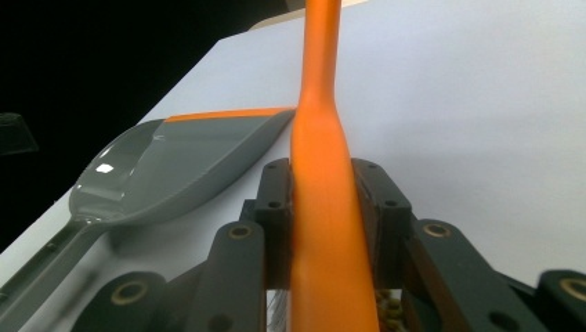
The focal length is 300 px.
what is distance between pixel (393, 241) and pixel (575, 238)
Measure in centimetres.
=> approx 9 cm
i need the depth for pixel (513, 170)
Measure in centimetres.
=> Somewhere near 14 cm.
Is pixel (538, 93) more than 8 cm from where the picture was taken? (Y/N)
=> Y
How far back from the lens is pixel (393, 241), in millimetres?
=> Roughly 75 mm.
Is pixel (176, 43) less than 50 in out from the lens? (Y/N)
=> Y
